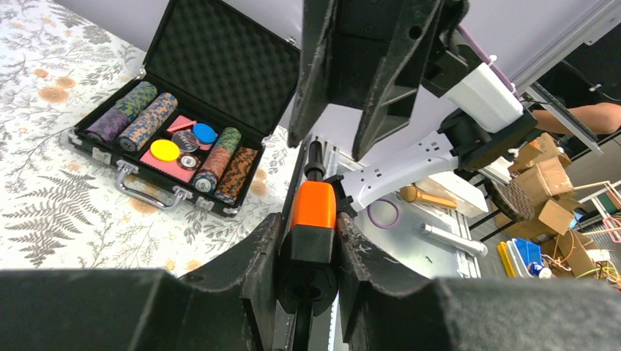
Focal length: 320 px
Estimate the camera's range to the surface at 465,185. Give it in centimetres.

The surface at 465,185 sits about 106.1 cm away.

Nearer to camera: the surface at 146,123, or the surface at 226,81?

The surface at 146,123 sits closer.

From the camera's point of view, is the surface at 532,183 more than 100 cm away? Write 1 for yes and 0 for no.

1

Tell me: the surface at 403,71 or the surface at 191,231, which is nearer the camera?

The closer one is the surface at 403,71.

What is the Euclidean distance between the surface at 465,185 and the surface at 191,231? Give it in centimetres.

Roughly 89.6 cm.

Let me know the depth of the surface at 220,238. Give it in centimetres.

That's 56.0 cm.

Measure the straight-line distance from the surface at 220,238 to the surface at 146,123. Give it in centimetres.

Looks like 24.8 cm.

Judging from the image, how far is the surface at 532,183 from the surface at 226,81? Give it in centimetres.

My estimate is 314.2 cm.

